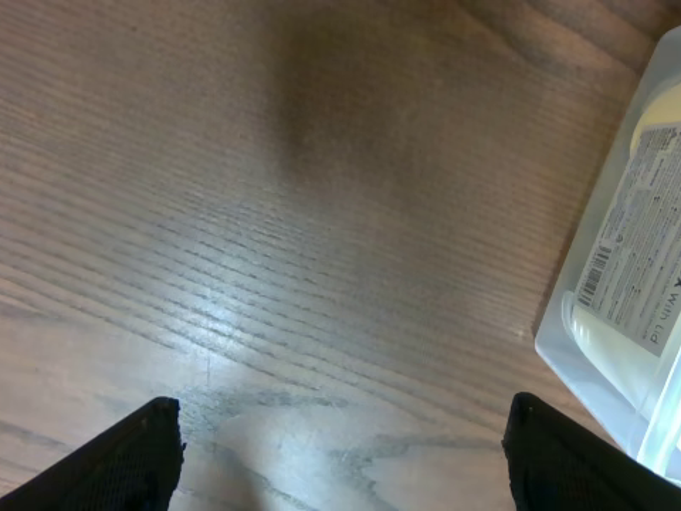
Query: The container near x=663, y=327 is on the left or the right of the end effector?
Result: right
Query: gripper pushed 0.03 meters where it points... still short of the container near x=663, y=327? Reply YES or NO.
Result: YES
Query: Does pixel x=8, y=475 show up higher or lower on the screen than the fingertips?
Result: lower
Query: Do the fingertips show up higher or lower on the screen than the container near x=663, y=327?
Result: lower
